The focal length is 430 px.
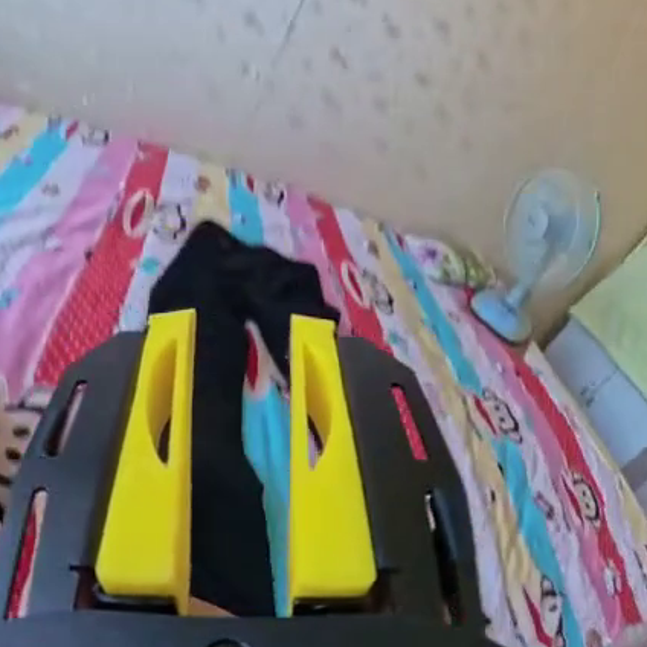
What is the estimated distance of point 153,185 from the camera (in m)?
1.249

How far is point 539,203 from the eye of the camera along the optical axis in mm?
1492

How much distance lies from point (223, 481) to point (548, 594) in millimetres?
771

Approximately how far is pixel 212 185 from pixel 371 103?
68.9 centimetres

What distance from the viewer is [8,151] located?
1029 millimetres

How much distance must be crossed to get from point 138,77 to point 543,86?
165.4 cm

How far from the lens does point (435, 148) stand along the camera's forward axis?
1.699m

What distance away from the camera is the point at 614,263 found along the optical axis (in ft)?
7.569

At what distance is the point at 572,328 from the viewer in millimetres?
2455

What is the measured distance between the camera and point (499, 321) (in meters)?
1.663

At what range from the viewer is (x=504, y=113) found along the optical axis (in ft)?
5.432

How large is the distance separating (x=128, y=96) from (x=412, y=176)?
1168 millimetres

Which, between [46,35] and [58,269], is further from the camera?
[46,35]

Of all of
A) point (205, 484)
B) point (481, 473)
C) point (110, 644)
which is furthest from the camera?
point (481, 473)

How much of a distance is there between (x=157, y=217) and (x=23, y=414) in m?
0.732

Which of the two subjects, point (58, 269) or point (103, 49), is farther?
point (103, 49)

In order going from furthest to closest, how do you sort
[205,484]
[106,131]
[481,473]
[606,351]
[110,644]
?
[606,351] > [106,131] > [481,473] > [205,484] > [110,644]

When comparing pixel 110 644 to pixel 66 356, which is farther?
pixel 66 356

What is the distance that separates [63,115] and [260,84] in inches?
29.98

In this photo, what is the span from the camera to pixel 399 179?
1.752 metres

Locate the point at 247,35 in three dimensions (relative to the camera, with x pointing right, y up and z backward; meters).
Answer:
(-0.226, 1.009, -1.305)

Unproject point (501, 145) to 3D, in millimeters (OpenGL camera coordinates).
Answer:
(795, 761, -1740)

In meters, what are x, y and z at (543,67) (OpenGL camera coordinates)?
(0.981, 1.068, -1.560)
